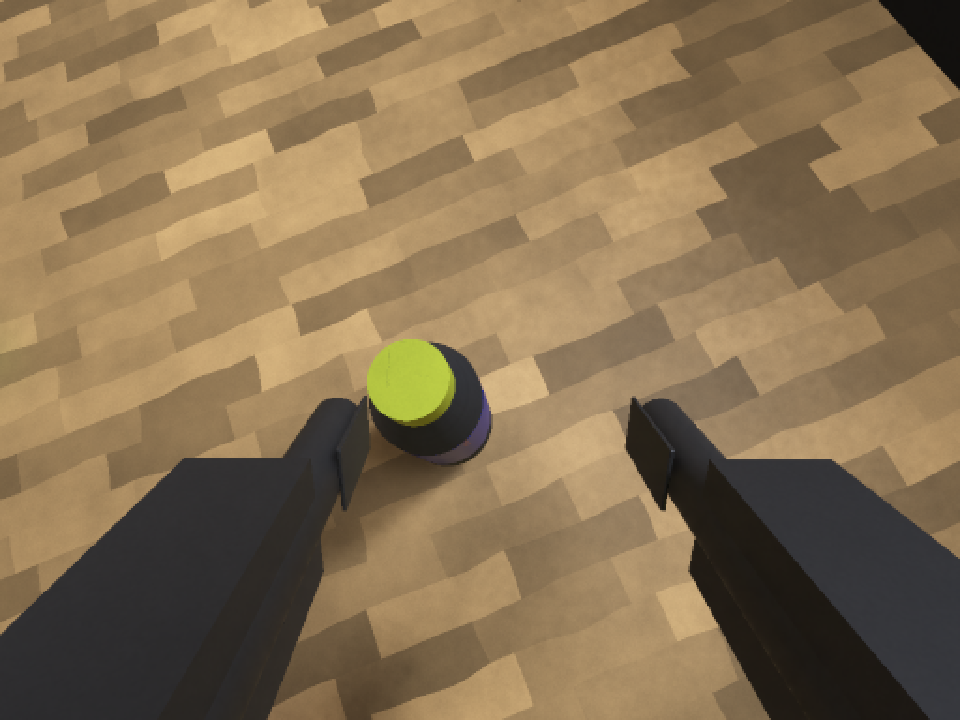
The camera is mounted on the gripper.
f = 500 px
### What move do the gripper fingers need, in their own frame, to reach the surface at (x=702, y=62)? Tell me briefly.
Go 14.0 cm right, 13.3 cm up and 24.0 cm forward.

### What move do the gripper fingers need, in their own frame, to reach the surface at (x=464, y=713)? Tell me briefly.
Go 1.2 cm left, 17.0 cm down and 3.9 cm forward.

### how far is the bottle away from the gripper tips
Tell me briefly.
About 4.4 cm straight-line.

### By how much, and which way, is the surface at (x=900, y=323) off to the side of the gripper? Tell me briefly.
From here, 21.7 cm right.

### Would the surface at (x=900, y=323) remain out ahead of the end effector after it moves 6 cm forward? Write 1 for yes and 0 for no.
1

